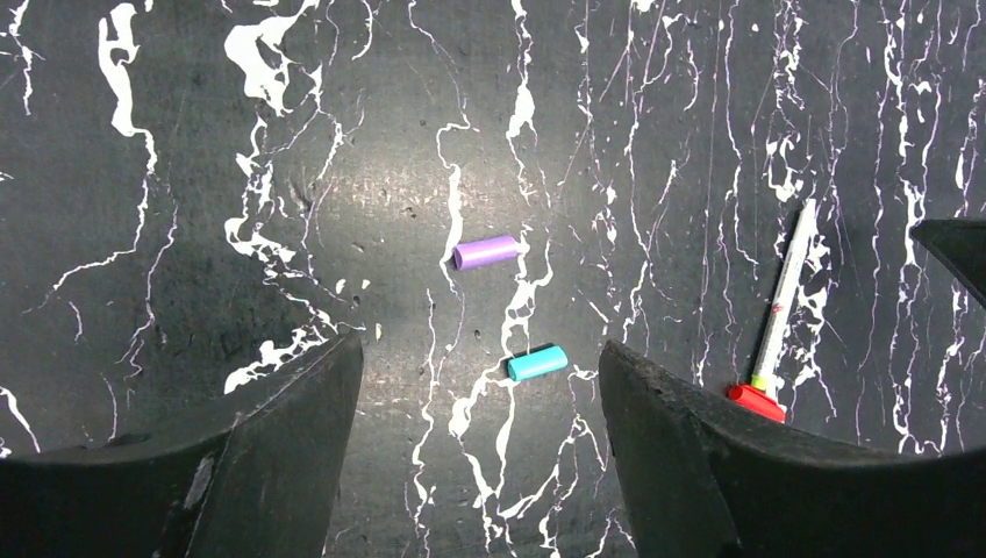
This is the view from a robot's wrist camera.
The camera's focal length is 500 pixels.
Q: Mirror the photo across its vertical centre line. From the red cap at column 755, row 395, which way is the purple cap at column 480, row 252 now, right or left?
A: right
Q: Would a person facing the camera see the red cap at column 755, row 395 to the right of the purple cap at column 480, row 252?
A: no
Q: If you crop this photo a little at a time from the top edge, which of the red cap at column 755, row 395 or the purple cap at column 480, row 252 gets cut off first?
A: the purple cap
